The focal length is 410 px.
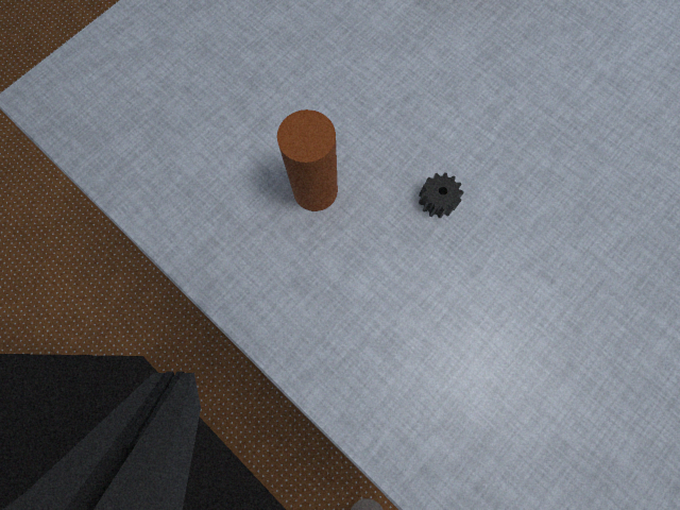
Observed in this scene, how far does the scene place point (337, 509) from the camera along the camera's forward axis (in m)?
0.999

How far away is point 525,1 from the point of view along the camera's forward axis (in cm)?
39.4

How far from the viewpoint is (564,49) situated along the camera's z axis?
0.380 m

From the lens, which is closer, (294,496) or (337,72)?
(337,72)

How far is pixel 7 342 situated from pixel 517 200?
1.334 meters

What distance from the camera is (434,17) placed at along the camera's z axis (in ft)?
1.279

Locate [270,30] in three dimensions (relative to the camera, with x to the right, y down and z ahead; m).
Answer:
(-0.066, -0.215, 0.388)

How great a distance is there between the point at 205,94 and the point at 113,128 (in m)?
0.087

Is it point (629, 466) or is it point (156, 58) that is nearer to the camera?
point (629, 466)

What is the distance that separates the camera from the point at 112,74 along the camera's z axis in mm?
377

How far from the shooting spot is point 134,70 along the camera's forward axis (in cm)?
37.8

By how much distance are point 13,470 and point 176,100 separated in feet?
1.565

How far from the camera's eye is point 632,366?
30.8 cm

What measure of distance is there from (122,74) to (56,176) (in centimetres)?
107.7

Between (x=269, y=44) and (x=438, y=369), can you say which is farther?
(x=269, y=44)

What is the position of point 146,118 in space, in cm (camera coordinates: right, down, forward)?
(-17.4, -12.3, 36.5)

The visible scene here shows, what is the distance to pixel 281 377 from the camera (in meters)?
0.309
